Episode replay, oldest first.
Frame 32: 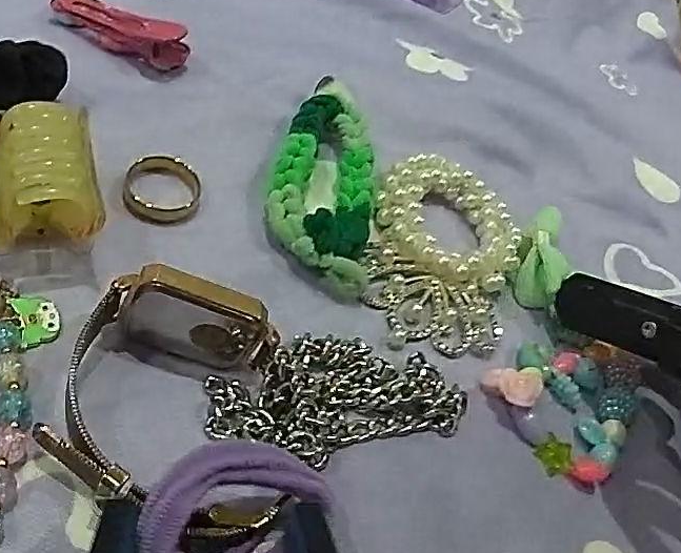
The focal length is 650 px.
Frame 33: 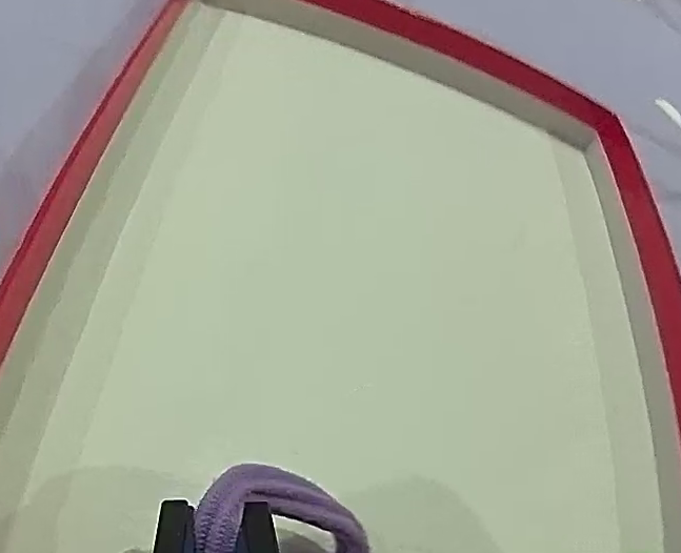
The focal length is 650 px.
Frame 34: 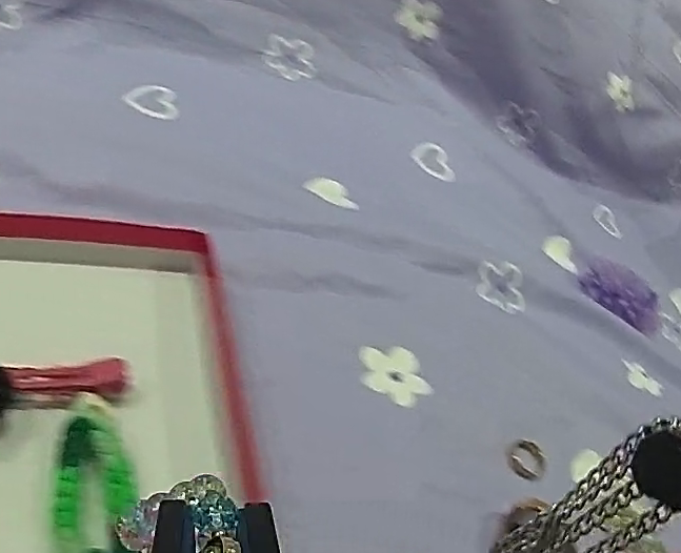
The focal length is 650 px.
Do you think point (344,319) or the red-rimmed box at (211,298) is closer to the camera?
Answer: The red-rimmed box at (211,298) sits closer.
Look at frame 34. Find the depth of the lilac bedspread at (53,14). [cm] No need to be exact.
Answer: 43 centimeters or so.
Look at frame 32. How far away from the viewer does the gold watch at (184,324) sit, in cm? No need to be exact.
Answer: That's 15 centimeters.
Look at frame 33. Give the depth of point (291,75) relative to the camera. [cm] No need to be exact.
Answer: Roughly 26 centimeters from the viewpoint.
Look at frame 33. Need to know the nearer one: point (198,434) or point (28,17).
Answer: Point (198,434), it seems.
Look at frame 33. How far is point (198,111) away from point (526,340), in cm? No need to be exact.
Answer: Somewhere around 14 centimeters.
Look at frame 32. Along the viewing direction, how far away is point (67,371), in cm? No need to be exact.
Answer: 13 centimeters.
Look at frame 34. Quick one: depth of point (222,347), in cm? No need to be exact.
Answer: Looks like 30 centimeters.
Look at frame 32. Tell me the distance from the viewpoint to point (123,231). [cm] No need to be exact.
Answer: About 17 centimeters.
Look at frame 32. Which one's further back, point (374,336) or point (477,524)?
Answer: point (374,336)
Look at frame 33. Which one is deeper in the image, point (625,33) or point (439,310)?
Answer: That would be point (625,33).
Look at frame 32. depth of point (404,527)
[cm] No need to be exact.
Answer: It's roughly 14 centimeters from the lens.
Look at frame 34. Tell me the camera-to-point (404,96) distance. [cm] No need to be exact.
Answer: Point (404,96) sits about 58 centimeters away.
